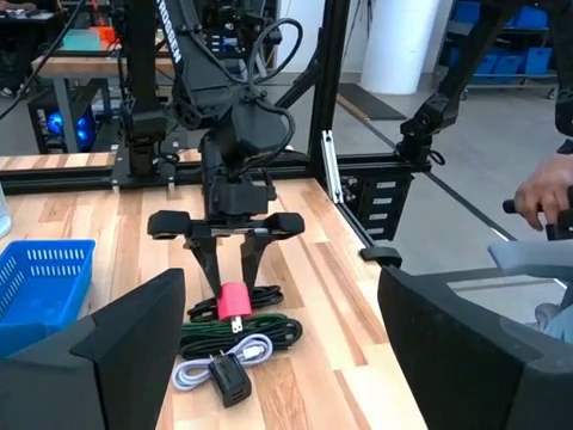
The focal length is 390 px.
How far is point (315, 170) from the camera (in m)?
0.84
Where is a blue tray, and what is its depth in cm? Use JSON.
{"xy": [31, 290], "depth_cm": 51.5}
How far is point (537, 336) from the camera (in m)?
0.07
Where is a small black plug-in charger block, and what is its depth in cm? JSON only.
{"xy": [226, 368], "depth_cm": 39.7}
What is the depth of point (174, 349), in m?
0.10
